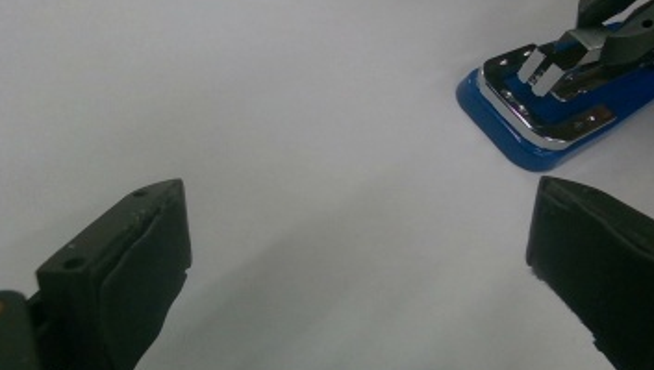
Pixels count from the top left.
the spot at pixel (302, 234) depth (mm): 146
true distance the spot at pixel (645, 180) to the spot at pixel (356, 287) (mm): 149
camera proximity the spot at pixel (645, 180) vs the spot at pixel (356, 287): spot at pixel (356, 287)
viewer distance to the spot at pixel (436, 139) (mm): 180
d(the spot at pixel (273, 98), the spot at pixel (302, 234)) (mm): 66
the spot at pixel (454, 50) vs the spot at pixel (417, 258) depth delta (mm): 65
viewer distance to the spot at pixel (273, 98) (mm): 177
